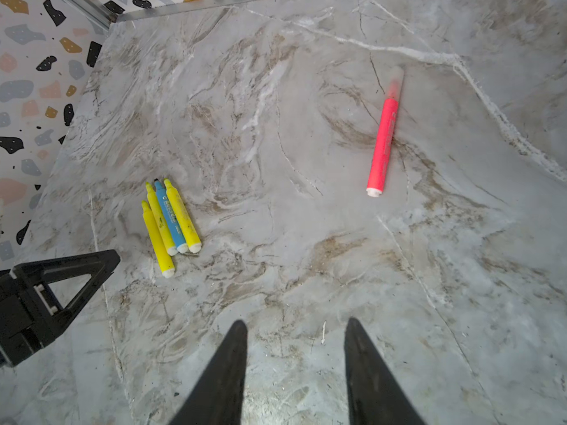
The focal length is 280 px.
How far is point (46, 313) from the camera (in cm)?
23.2
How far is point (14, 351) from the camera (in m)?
0.21
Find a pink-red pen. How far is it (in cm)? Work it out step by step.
Pixel: (381, 146)
Edges: (373, 197), (398, 66)
Span in the image = sqrt((398 - 373)^2 + (197 - 66)^2) = 133 px
Real span: about 14.1 cm
Distance = focal length * real span / span in the image = 280 * 14.1 / 133 = 29.7 cm
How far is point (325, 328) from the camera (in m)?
0.27
